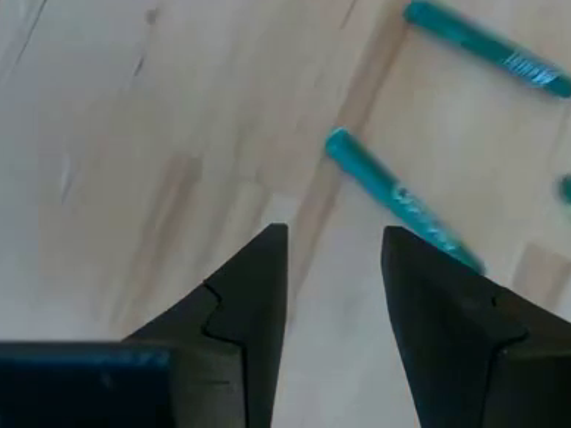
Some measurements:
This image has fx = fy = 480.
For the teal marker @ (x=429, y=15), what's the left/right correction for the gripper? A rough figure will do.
3 centimetres right
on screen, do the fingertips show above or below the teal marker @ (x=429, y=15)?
below
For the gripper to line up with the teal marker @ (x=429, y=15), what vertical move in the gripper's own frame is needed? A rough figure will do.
5 centimetres up
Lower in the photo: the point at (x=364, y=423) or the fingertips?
the point at (x=364, y=423)
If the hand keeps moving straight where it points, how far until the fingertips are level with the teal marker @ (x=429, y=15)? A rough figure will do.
6 centimetres
